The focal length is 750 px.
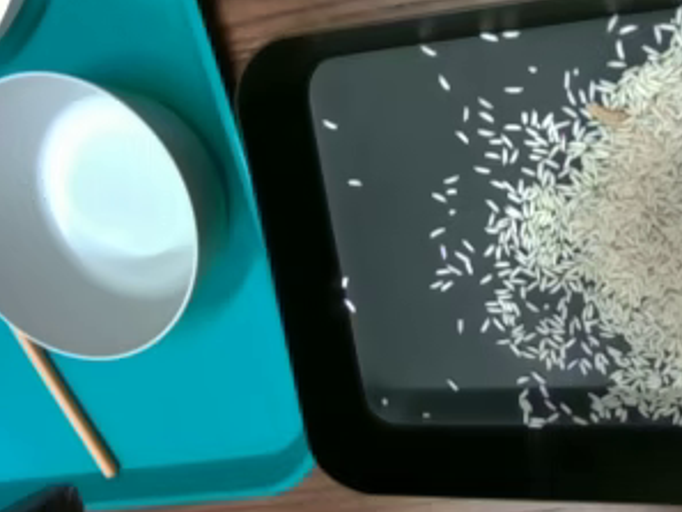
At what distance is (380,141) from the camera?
0.999 feet

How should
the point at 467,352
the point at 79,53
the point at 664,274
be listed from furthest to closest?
the point at 79,53, the point at 467,352, the point at 664,274

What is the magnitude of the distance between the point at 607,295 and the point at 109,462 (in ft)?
0.902

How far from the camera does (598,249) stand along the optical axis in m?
0.282

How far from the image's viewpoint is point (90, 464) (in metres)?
0.421

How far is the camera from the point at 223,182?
33.6 cm

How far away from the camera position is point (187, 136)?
0.318m

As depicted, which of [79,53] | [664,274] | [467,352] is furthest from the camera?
[79,53]

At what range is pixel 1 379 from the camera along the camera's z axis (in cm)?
42.6

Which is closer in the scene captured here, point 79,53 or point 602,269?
point 602,269

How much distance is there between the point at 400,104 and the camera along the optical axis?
11.67 inches

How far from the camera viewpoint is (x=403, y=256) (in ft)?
1.038

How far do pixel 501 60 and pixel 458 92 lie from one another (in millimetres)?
21

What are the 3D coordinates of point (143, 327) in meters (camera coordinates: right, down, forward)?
(-0.084, 0.031, 0.337)

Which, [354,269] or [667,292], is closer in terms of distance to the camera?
[667,292]

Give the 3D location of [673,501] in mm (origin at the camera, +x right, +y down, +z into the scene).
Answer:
(127, 94, 269)

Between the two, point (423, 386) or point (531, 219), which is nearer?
point (531, 219)

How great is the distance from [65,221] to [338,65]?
15.5 cm

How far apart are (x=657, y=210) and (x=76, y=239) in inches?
10.30

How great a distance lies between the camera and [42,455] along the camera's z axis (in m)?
0.433

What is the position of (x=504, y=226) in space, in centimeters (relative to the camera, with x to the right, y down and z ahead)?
(6.6, -1.2, 29.5)

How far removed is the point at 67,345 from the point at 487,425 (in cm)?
18.8

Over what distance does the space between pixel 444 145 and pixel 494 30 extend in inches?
1.90
